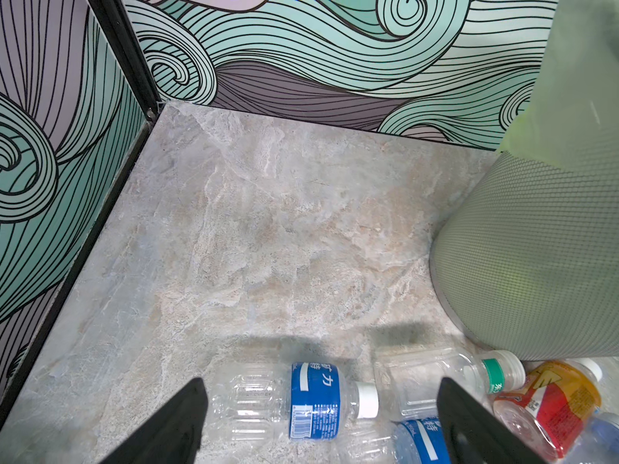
Query: Say the depth of the spot at pixel (259, 185). A rough figure will do. Write numbers in words.
Result: Four hundred seventeen millimetres
Query: Which one is farther, camera-wise: the spot at pixel (428, 275) or the spot at pixel (361, 58)?
Result: The spot at pixel (361, 58)
Query: How far from the camera would you say the spot at pixel (353, 171) is? A rough figure will do. Write numbers in words.
Result: Four hundred forty-eight millimetres
Query: Are the camera and the spot at pixel (151, 138) less than 800 millimetres apart? (Y/N)
Result: Y
Query: Work out how far the spot at pixel (151, 138) is from the spot at pixel (428, 275). A rough figure will do. Write numbers in words.
Result: Four hundred eighty-two millimetres
